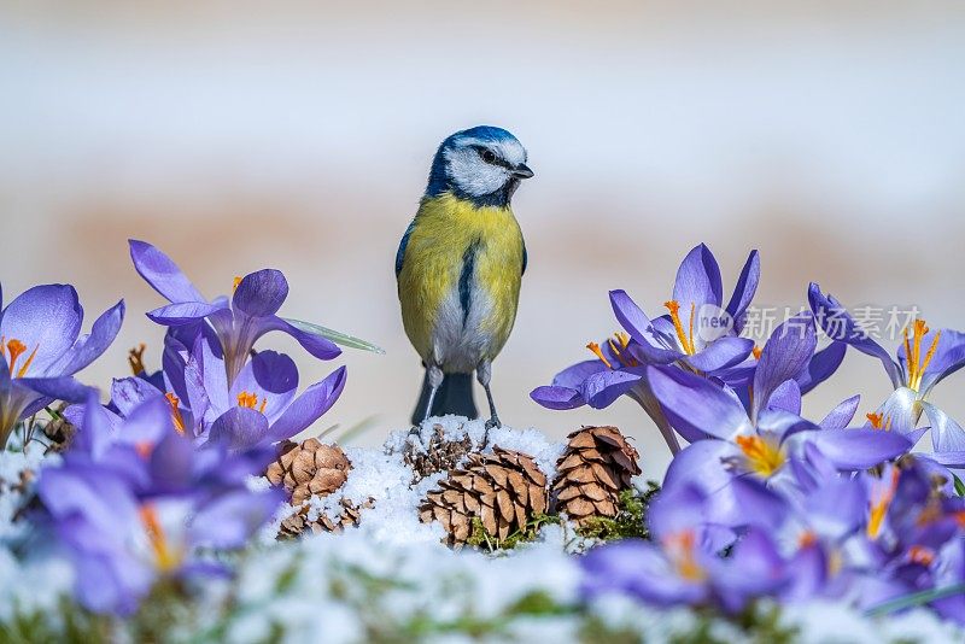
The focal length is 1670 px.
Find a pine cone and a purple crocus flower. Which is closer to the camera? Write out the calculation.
Pine cone: pixel (487, 496), depth ≈ 43.5 cm
Purple crocus flower: pixel (764, 417), depth ≈ 39.2 cm
Compare the depths: 39.2 < 43.5
Closer: purple crocus flower
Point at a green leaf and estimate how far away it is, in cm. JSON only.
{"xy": [334, 335], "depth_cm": 45.5}
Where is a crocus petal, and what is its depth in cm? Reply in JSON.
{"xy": [783, 357], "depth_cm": 41.3}
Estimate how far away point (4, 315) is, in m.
0.42
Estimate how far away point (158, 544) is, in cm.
32.6
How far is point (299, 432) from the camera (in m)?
0.44
